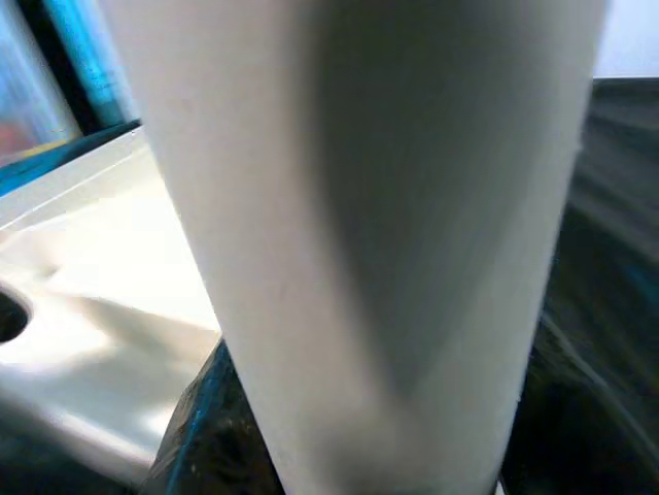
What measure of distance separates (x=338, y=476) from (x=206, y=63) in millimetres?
53

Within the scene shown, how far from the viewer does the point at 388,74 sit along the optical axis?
0.131ft

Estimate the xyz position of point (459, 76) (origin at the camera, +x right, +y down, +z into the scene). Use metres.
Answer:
(0.013, -0.016, 0.041)

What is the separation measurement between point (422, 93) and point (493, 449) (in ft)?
0.16

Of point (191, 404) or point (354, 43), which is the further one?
point (191, 404)

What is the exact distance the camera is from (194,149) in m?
0.05

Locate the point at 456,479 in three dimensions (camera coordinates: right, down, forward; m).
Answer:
(0.017, 0.033, 0.057)

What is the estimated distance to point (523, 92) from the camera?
0.04 m

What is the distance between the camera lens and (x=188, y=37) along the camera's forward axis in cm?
4.0

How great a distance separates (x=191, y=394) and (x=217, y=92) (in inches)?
1.80

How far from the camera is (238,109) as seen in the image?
4.3 cm

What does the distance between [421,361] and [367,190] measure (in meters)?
0.02

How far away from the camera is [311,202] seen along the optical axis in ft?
0.15

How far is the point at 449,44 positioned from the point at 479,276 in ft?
0.09

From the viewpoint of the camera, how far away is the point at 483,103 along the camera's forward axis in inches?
1.65

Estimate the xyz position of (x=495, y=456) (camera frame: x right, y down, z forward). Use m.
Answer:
(0.024, 0.031, 0.060)

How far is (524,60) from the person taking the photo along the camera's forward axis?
4.1cm

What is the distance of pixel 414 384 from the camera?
55 mm

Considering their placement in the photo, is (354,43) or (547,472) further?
(547,472)
